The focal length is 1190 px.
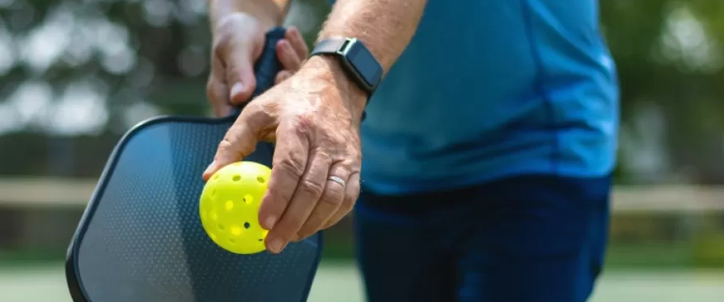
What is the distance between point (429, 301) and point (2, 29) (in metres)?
24.7

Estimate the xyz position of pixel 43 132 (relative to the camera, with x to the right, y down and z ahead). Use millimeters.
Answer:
(-4960, -286, 18379)

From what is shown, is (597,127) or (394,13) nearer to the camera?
(394,13)

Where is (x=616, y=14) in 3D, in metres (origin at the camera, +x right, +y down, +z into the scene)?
(5.62, -3.00, 26.74)

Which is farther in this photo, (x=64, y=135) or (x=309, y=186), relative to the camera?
(x=64, y=135)

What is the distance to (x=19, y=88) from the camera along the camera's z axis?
25.1 meters

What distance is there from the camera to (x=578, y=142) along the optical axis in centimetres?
254

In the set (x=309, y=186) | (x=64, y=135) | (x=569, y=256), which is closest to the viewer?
(x=309, y=186)

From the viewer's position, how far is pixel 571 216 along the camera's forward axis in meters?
2.49

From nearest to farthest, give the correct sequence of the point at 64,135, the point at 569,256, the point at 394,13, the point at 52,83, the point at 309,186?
the point at 309,186, the point at 394,13, the point at 569,256, the point at 64,135, the point at 52,83

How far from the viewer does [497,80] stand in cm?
251

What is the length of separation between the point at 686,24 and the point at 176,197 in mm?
32275

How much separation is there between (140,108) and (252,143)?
1751 centimetres

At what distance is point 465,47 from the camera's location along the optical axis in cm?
251

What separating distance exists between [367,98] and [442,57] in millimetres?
715

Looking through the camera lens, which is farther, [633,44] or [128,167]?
[633,44]

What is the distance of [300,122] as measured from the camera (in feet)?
5.21

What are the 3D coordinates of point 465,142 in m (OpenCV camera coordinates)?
(0.22, -0.02, 2.55)

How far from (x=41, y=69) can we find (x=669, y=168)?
43.4 ft

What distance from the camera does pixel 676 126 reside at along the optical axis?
26.2m

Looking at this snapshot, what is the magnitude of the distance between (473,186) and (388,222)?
0.28 meters

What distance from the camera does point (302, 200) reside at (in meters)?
1.55

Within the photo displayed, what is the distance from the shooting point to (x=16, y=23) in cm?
2607
